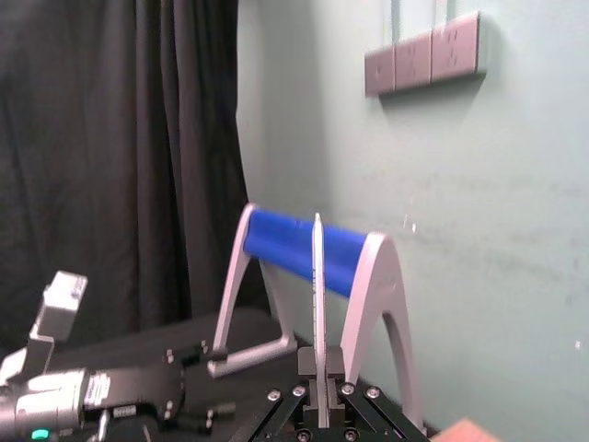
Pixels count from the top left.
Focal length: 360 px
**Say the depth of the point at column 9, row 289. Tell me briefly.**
1.108 m or so.

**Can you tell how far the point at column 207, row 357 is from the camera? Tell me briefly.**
Approximately 0.431 m.

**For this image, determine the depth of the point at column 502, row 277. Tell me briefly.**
I'd estimate 0.634 m.

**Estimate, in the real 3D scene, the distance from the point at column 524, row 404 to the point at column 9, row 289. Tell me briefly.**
That's roughly 1.379 m.

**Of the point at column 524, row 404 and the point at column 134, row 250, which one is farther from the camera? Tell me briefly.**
The point at column 134, row 250 is the more distant one.

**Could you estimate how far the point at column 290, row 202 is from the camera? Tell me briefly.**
The point at column 290, row 202 sits about 1.209 m away.

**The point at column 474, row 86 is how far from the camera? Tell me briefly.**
Its depth is about 0.638 m.

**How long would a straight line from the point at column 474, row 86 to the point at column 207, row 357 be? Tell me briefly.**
Close to 0.621 m.

